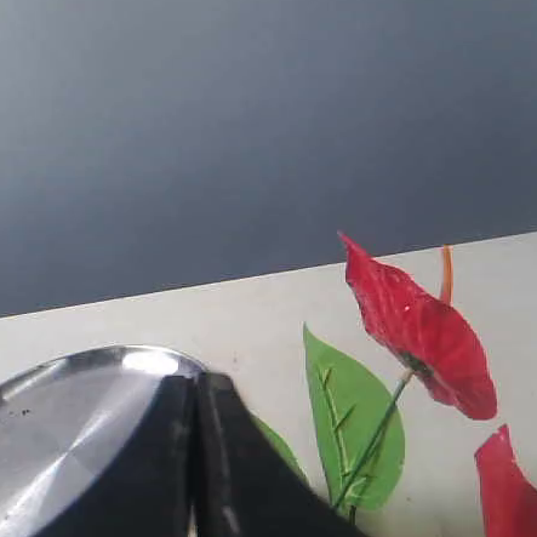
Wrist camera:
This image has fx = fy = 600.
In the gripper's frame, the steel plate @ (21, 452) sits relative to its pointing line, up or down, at twenty-three centimetres down.
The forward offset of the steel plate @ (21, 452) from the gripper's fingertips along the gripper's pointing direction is twenty-nine centimetres.
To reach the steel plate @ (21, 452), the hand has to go left.
